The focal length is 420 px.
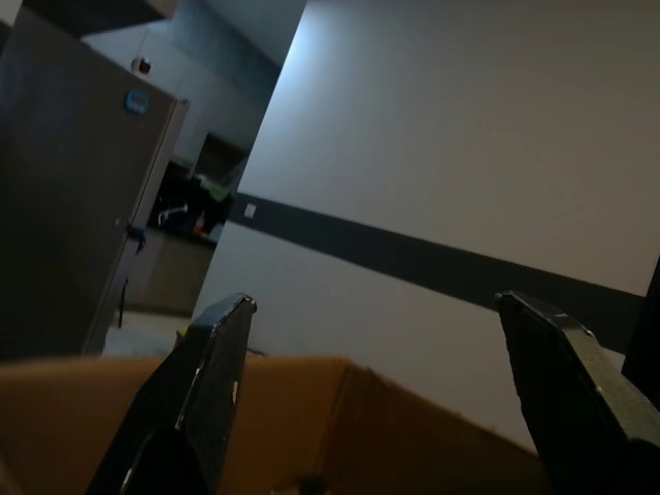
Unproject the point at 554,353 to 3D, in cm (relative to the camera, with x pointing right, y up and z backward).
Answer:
(4.2, -2.0, -7.9)

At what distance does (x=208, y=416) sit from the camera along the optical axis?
0.073m

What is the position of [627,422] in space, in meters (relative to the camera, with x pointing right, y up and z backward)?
(0.044, -0.026, -0.062)

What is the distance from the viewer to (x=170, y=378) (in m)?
0.070

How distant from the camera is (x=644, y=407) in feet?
0.211

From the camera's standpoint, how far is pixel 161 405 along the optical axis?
6.5 cm

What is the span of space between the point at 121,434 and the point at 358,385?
531 mm

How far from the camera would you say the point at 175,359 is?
74mm

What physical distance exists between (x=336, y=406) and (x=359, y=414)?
3.2 cm

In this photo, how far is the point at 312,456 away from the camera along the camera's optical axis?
545mm

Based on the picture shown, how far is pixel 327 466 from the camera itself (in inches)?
22.08

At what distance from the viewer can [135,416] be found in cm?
6.4

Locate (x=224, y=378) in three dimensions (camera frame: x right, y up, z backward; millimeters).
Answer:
(-21, -26, -82)

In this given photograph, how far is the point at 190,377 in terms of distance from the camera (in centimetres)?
7.0

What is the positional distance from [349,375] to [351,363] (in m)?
0.017
